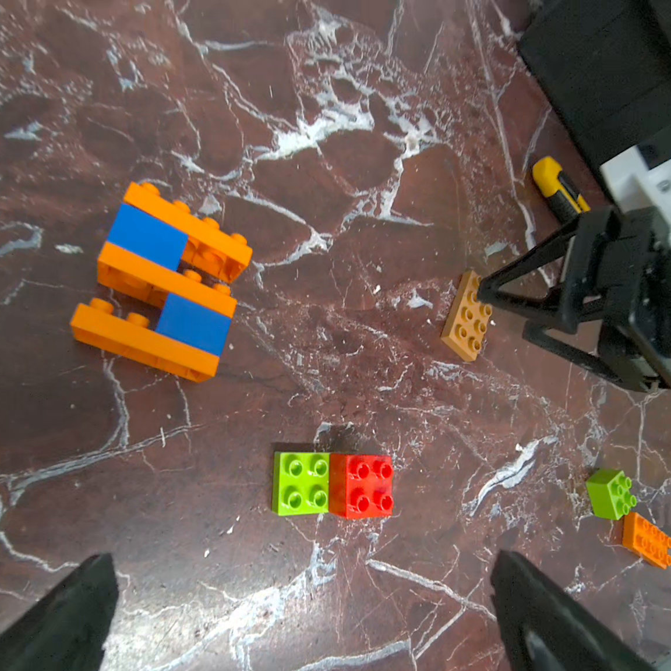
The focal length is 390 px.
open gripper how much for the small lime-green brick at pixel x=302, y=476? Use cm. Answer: 3.3 cm
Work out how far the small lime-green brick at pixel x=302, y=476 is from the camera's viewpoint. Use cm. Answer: 22.3 cm
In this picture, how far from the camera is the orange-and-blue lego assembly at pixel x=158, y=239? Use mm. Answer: 184 mm
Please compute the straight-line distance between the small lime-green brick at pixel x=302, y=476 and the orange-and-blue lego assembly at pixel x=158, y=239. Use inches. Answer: 5.5 in
